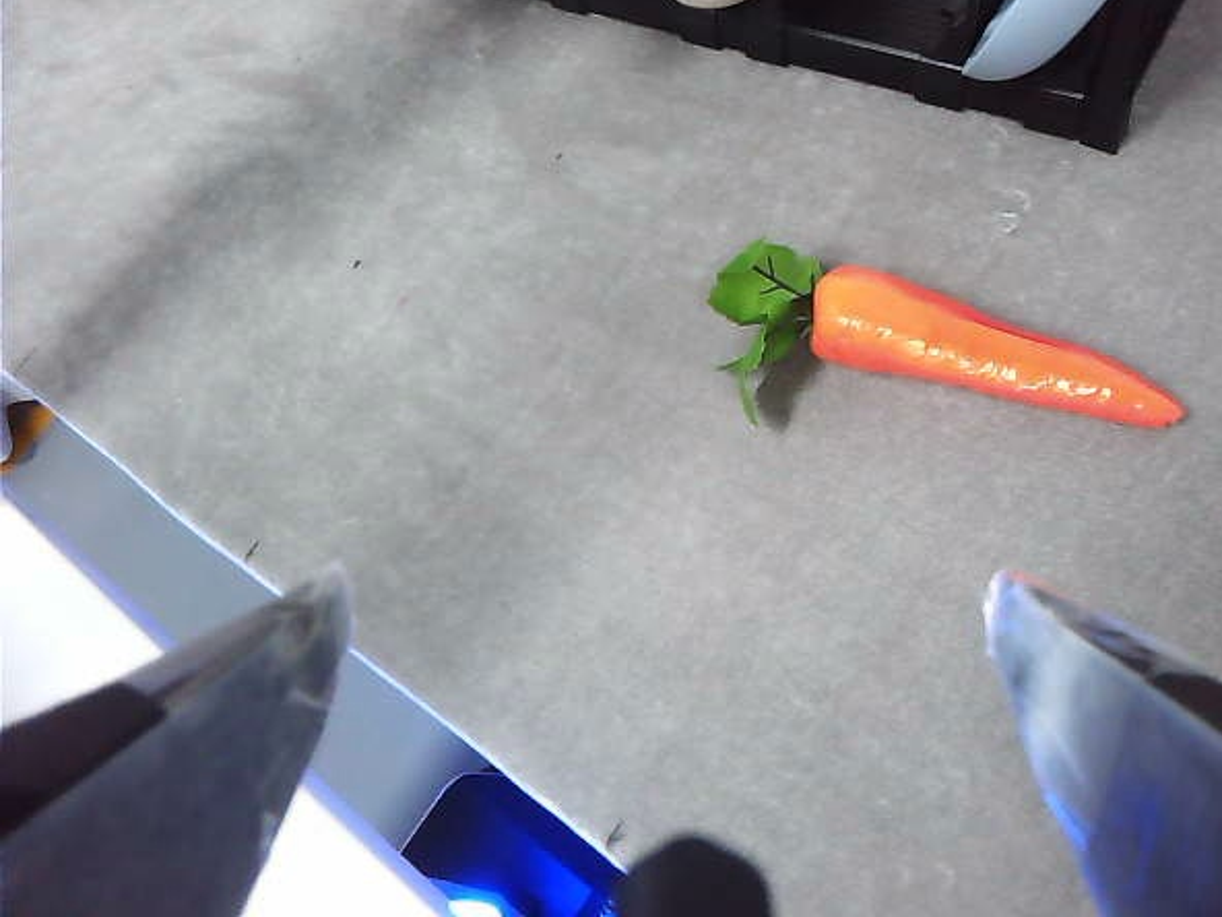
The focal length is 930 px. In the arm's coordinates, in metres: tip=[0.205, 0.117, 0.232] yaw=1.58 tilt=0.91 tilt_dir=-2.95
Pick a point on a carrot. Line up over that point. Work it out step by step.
Carrot: at (991, 352)
Spot straight below the gripper: (814, 804)
Error right in the picture ≈ 0.080 m
Error up in the picture ≈ 0.154 m
Picture right, in the arm's axes = (cos(yaw), sin(yaw)) = (cos(1.58), sin(1.58)) = (-0.009, 1.000)
Picture up, in the arm's axes = (-sin(yaw), cos(yaw)) = (-1.000, -0.009)
Move = error right × picture right + error up × picture up = 0.080 × (-0.009, 1.000) + 0.154 × (-1.000, -0.009) = (-0.155, 0.079) m
Target = tip + move = (0.205, 0.117) + (-0.155, 0.079) = (0.050, 0.196) m
Length of the move = √((-0.155)² + 0.079²) = 0.174 m
Lined up to begin with (within 0.02 m)? 0.174 ≥ 0.02, so no
